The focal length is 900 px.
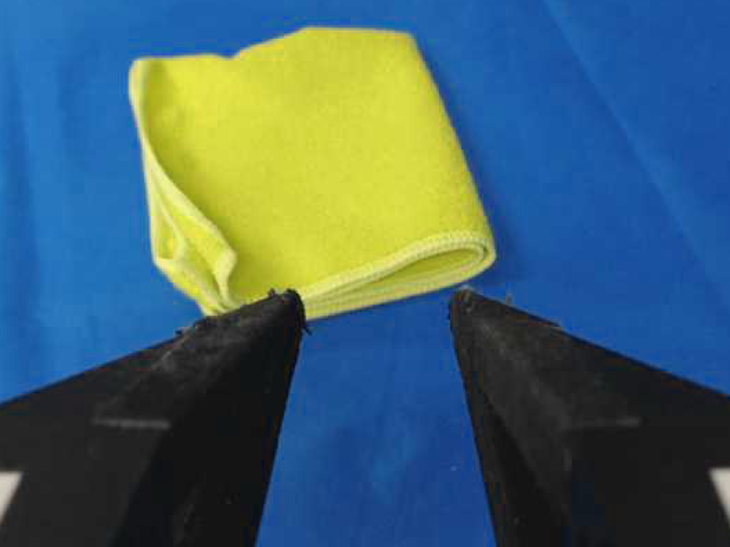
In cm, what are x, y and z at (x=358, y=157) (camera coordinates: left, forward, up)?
(0.3, 39.1, 5.1)

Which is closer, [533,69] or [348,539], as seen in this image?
[348,539]

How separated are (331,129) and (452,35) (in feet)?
0.312

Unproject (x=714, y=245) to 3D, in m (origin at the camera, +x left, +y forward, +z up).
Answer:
(-0.143, 0.366, 0.011)

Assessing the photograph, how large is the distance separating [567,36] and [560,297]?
0.154m

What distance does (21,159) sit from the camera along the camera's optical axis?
42.7 centimetres

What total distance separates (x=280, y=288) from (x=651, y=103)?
195 millimetres

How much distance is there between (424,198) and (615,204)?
0.276ft

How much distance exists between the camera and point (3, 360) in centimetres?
36.3

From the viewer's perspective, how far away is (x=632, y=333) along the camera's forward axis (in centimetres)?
34.7

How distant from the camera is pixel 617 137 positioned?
1.325 ft

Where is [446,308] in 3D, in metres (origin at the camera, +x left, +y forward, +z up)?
(-0.033, 0.361, -0.014)

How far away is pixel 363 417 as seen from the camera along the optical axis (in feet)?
1.106

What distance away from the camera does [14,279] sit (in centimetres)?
38.7

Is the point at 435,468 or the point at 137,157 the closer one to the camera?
the point at 435,468

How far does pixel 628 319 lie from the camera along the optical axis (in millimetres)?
350

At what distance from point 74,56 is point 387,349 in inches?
9.43

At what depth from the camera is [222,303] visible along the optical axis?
1.161 feet

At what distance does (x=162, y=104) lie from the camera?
41.1 cm

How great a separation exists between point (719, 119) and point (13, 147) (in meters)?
0.329

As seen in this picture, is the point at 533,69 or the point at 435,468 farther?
the point at 533,69
